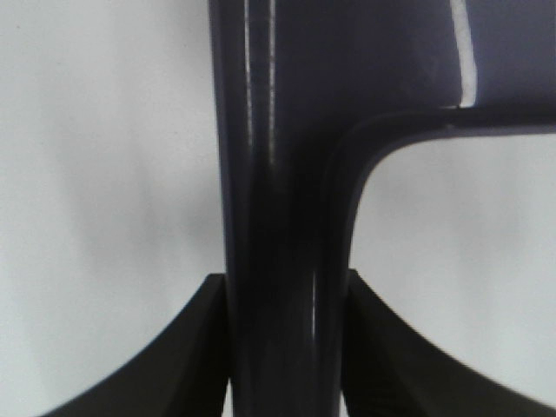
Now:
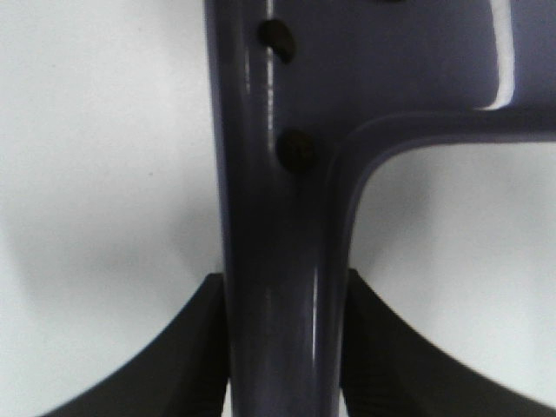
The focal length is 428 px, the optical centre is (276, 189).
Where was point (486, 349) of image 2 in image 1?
[466, 330]
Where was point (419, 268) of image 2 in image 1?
[414, 268]
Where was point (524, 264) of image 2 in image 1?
[487, 263]
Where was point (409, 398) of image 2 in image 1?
on the gripper
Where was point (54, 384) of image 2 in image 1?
hidden
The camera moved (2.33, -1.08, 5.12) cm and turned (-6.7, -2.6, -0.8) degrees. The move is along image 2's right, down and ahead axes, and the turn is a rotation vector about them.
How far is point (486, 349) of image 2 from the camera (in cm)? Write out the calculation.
Same point in image 1: (466, 330)
Lens distortion: small
Without the rotation = (466, 330) rotated by (6.7, 2.6, 0.8) degrees = (482, 281)
Disparity in y = 281 - 349 = -68 px
Pixels from centre = 281 - 189 = 92 px
Depth = (focal length * move down - pixels from centre * move ahead) / disparity = (428 * (-1.08) - 92 * 5.12) / (-68) = (-462.24 - 471.04) / (-68) = -933.28 / (-68) = 13.7 cm
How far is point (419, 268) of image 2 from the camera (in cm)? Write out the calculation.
Same point in image 1: (414, 268)
Lens distortion: small
Without the rotation = (414, 268) rotated by (6.7, 2.6, 0.8) degrees = (433, 220)
Disparity in y = 220 - 268 = -48 px
Pixels from centre = 220 - 189 = 31 px
Depth = (focal length * move down - pixels from centre * move ahead) / disparity = (428 * (-1.08) - 31 * 5.12) / (-48) = (-462.24 - 158.72) / (-48) = -620.96 / (-48) = 12.9 cm
